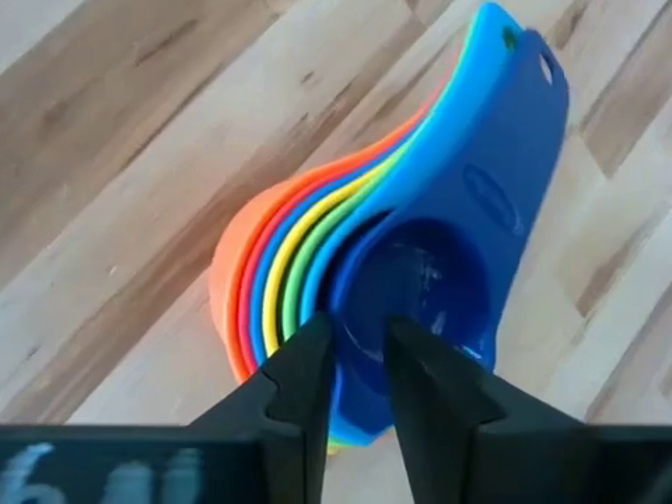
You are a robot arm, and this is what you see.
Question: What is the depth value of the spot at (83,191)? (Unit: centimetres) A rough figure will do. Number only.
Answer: 15

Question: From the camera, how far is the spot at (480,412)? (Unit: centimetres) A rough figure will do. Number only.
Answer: 6

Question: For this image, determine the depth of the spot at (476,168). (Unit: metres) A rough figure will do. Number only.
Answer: 0.13

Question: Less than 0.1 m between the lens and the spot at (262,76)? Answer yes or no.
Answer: no

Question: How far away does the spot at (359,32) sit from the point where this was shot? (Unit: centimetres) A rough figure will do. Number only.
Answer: 19

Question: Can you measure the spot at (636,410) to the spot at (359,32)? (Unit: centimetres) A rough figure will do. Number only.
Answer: 28

